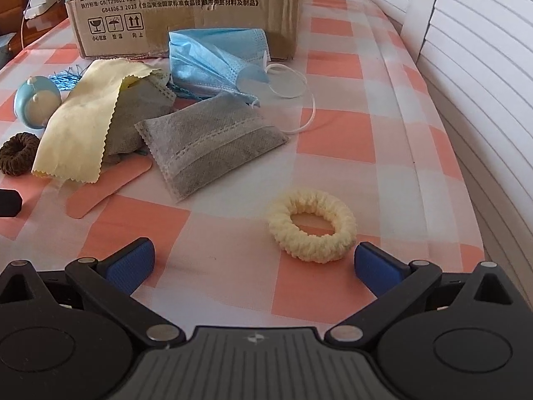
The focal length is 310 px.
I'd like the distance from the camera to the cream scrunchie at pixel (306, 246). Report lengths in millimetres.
147 millimetres.

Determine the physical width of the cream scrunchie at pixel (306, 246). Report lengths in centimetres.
4.6 centimetres.

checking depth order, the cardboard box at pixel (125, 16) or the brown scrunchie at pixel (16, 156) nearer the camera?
The brown scrunchie.

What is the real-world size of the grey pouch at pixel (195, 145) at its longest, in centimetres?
7.7 centimetres.

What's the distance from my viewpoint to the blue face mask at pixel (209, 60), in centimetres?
20.4 centimetres.

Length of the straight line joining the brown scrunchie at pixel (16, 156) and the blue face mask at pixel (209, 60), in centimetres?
16.3 centimetres.

